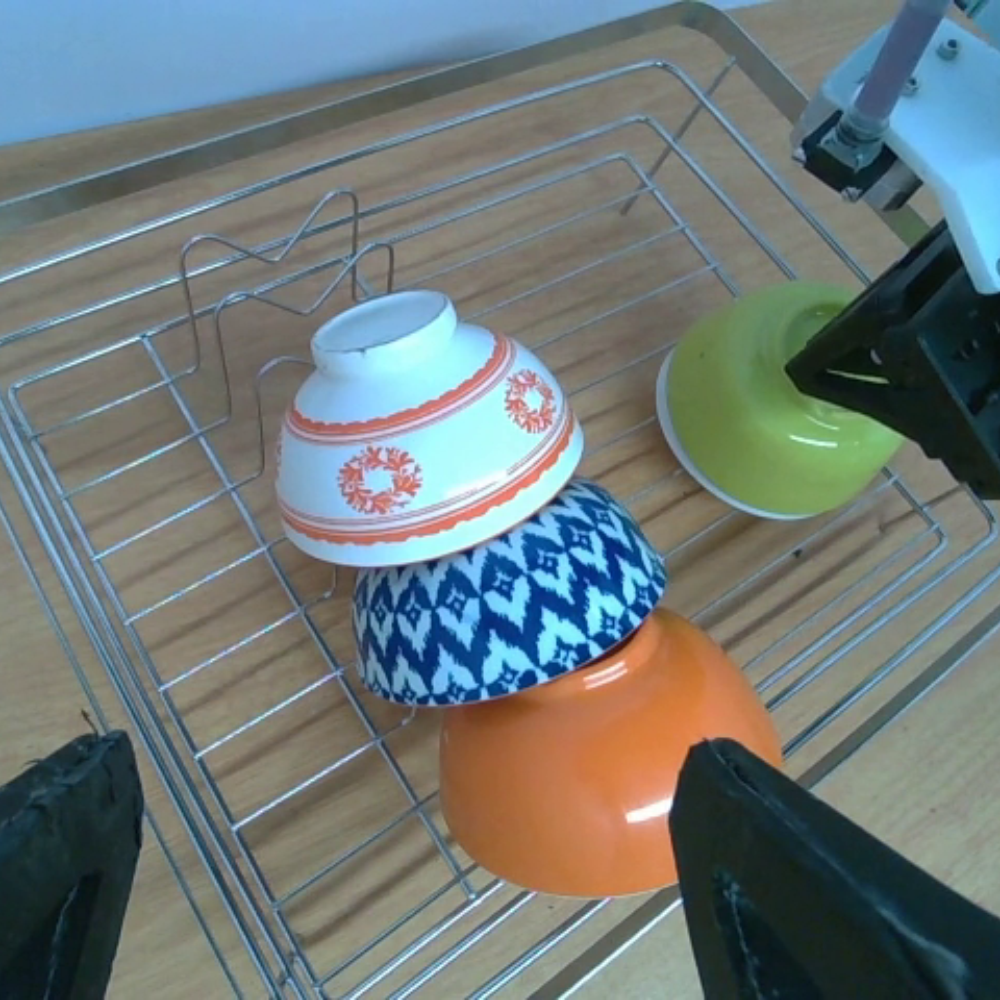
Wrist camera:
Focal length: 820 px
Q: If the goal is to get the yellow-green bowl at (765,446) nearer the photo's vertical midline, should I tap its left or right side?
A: right
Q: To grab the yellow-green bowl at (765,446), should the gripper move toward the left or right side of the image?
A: right
